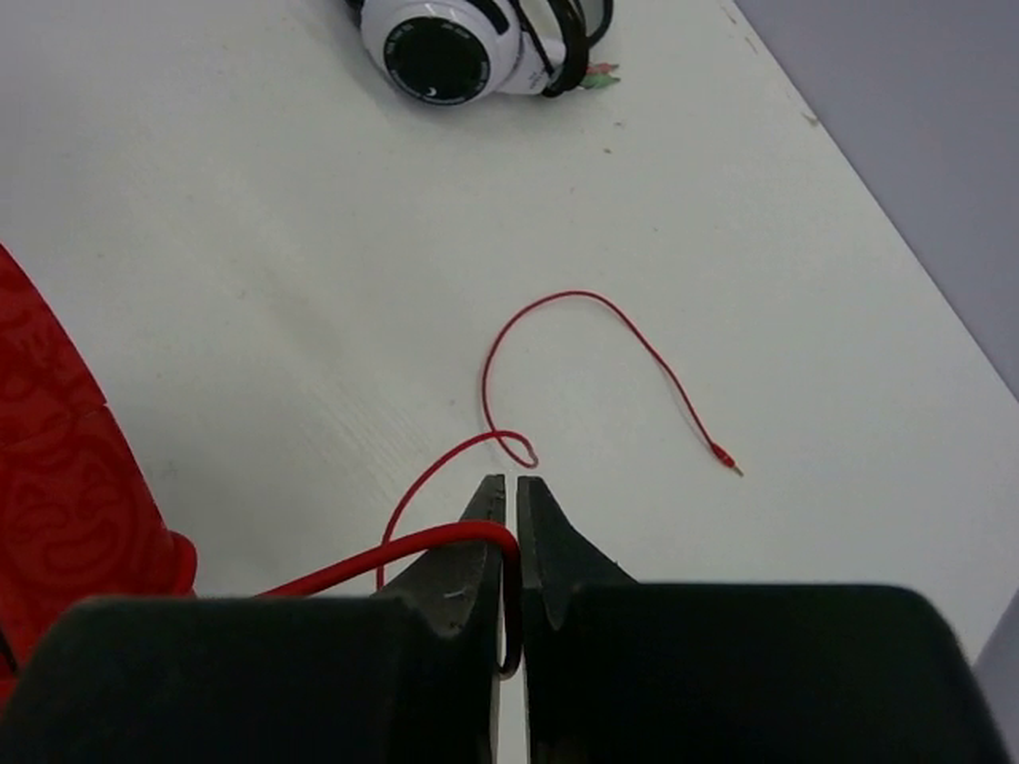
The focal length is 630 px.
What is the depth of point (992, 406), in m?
0.573
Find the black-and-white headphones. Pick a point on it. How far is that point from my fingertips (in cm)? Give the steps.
Where the fingertips would meet: at (509, 485), depth ≈ 14.9 cm
Black-and-white headphones: at (448, 51), depth ≈ 37.2 cm
Ahead = object depth - fingertip depth = 37.2 - 14.9 = 22.3 cm
Right of the fingertips ≈ -3.9 cm
Down from the fingertips ≈ -22.4 cm
Straight-line distance = sqrt(ahead^2 + right^2 + down^2) = sqrt(22.3^2 + (-3.9)^2 + (-22.4)^2) = 31.8 cm
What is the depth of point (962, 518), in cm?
54.2
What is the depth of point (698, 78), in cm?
51.6
